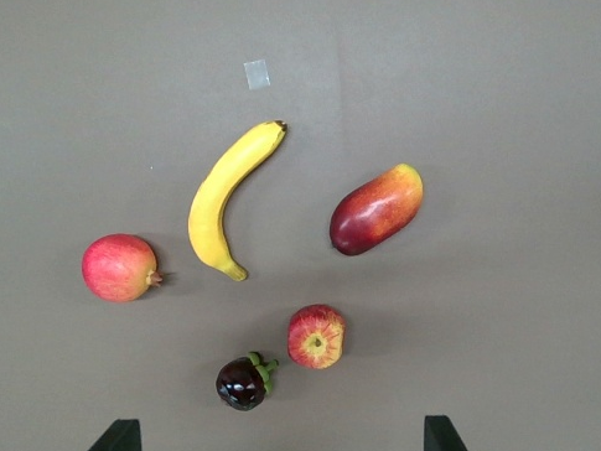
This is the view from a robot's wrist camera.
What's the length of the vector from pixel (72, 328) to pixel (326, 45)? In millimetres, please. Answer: roughly 460 millimetres
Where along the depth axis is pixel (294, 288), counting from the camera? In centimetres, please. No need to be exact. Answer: roughly 58 centimetres
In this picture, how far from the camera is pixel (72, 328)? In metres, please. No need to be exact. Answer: roughly 0.60 metres
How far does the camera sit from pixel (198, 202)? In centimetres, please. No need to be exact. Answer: roughly 53 centimetres
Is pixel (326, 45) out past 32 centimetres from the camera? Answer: yes
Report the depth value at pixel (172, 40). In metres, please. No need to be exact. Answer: roughly 0.55 metres
